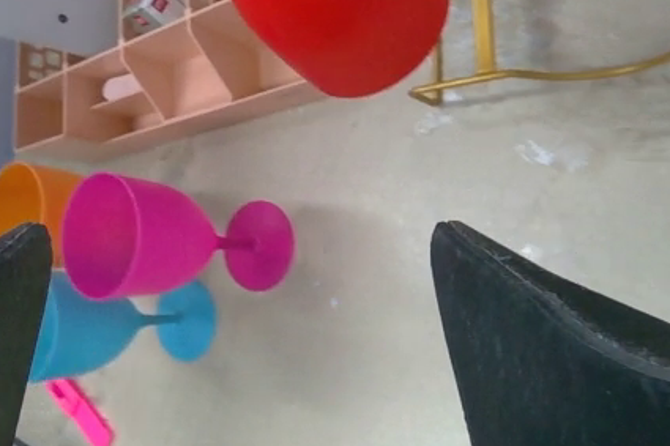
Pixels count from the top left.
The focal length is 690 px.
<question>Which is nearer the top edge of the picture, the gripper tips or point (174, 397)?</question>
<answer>The gripper tips</answer>
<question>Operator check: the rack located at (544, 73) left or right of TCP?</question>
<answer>Right</answer>
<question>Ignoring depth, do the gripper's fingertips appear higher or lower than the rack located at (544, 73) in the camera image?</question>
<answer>Lower</answer>
